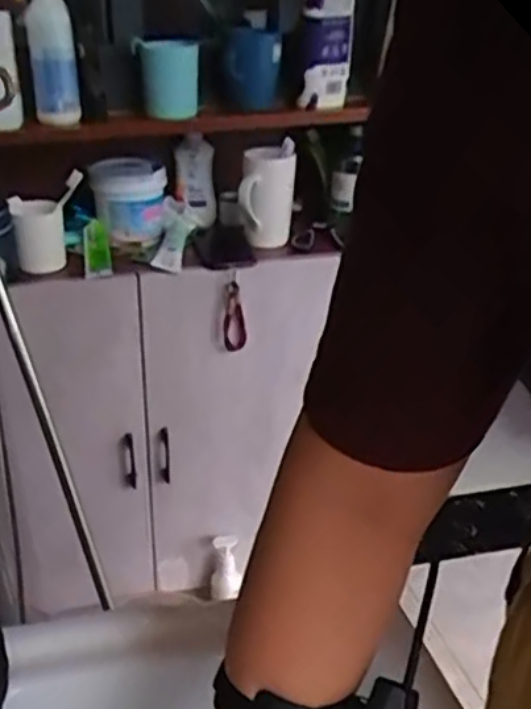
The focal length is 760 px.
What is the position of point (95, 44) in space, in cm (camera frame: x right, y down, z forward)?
(-24.3, -43.4, 113.2)

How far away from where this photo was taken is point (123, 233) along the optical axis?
4.243ft

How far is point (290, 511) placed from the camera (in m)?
0.389

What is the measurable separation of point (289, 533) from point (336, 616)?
4.8 cm

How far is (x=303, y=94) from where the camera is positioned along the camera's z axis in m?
1.214

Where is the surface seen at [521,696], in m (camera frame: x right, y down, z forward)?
(0.150, 0.201, 0.442)

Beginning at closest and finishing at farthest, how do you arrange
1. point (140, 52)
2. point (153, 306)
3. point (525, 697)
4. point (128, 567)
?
point (525, 697)
point (140, 52)
point (153, 306)
point (128, 567)

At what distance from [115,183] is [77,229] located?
0.329 ft

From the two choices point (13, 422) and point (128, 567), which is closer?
point (13, 422)

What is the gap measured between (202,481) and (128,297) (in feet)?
1.308

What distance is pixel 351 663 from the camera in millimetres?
380

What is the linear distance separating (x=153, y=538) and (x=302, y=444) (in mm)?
1123

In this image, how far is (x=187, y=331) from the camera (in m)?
1.285

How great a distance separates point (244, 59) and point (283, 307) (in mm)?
393

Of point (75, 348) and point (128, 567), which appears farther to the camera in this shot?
point (128, 567)

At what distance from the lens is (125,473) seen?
4.431 feet

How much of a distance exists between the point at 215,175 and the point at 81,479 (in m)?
0.586

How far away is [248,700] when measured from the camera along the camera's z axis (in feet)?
1.234

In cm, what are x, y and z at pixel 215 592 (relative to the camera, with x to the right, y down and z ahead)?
(-10.2, 49.3, 153.3)

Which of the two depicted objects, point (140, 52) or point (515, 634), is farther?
point (140, 52)

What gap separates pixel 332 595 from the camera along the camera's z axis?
374mm

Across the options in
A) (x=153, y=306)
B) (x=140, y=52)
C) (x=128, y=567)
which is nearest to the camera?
(x=140, y=52)

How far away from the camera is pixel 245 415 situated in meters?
1.425
